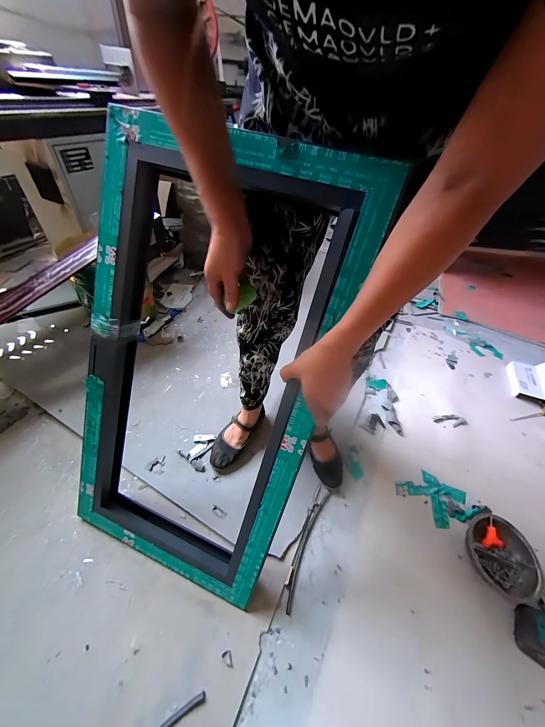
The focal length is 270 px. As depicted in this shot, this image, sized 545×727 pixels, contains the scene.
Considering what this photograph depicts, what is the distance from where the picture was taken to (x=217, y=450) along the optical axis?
830 millimetres

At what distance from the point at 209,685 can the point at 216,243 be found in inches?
31.91

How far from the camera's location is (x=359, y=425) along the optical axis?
0.972 metres

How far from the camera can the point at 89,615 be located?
58.1cm

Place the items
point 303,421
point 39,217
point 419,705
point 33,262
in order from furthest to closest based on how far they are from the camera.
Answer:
point 33,262
point 39,217
point 419,705
point 303,421

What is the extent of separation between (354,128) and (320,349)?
286 millimetres

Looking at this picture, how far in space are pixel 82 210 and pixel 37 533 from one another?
1.172m

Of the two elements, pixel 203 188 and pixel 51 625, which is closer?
pixel 203 188

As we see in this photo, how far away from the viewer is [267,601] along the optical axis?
62.6 cm

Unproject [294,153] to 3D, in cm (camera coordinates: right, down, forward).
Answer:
(3.0, -28.9, 37.1)

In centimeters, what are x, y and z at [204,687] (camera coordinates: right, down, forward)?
(-13.1, 62.8, 52.4)

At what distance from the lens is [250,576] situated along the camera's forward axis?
1.894 feet

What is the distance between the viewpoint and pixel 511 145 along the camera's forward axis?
8.22 inches

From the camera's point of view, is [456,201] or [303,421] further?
[303,421]

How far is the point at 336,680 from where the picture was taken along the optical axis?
1.828ft

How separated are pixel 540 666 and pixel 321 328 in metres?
0.875

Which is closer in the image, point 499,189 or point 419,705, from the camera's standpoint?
point 499,189

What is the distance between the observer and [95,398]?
583mm

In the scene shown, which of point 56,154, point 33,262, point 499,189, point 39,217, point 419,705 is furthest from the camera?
point 33,262

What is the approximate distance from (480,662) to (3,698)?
3.111 feet

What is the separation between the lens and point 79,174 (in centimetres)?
107.2

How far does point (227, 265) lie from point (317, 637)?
789 millimetres

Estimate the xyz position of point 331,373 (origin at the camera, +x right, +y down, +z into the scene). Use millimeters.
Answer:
(84, 14, 381)
